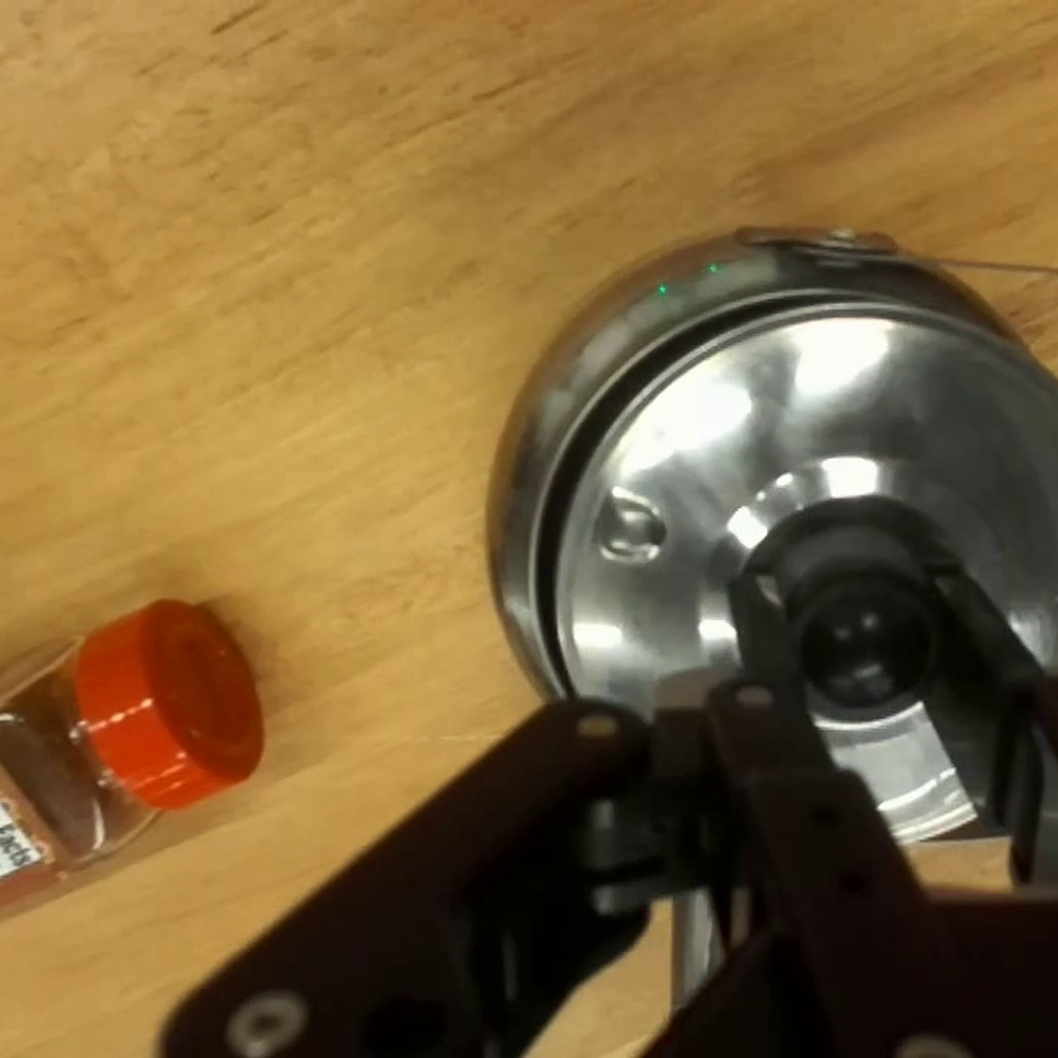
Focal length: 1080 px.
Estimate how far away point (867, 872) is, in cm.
9.0
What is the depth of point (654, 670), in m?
0.18
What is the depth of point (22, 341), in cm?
23.1
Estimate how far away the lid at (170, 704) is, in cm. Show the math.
True span ≈ 4.1 cm
Edge pixels: (129, 614), (211, 793)
Apparent span = √((211 - 129)² + (793 - 614)²) = 197 px
Distance from the camera = focal length · true span / apparent span = 1080 · 4.1 / 197 = 22.5 cm
